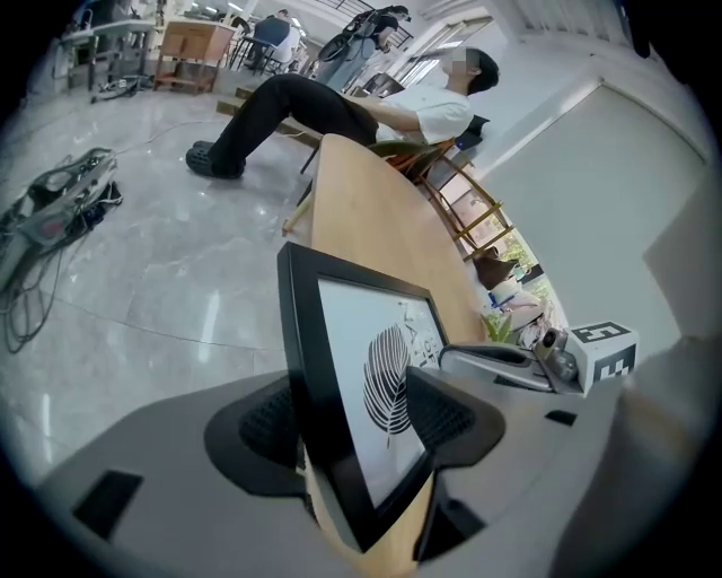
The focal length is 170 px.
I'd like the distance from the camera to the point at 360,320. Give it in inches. From where the picture was taken, the point at 360,320 is about 4.7 in away.
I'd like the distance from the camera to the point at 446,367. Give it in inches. From where the picture was taken, the point at 446,367 is about 6.0 in away.
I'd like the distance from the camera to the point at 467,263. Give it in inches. From where the picture was taken, the point at 467,263 is about 40.8 in away.
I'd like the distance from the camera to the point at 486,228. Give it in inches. From where the picture was taken, the point at 486,228 is about 42.5 in away.
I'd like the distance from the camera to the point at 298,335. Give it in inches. From where the picture was taken, the point at 298,335 is about 3.5 in away.
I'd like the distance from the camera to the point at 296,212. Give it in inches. From where the picture was taken, the point at 296,212 is about 27.3 in away.
